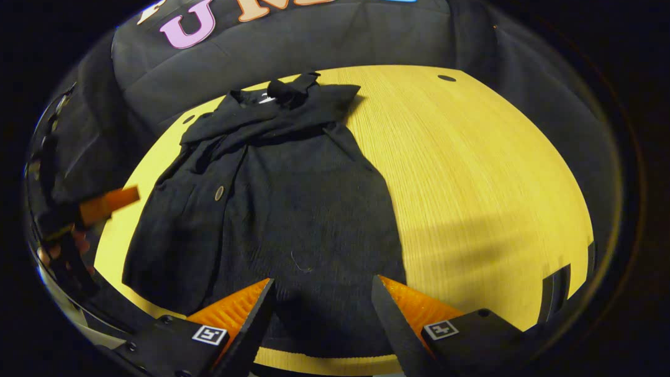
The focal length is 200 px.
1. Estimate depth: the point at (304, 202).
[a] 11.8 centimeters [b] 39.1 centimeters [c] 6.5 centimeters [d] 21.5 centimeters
[d]
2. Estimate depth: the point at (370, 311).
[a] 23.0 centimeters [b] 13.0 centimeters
[b]
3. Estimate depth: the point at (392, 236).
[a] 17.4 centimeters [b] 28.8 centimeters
[a]
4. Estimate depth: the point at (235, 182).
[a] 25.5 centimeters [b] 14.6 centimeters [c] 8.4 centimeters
[a]
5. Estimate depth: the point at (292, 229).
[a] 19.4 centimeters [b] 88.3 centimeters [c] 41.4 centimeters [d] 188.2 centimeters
[a]
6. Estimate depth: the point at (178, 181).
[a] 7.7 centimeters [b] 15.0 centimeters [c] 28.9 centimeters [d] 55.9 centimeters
[c]
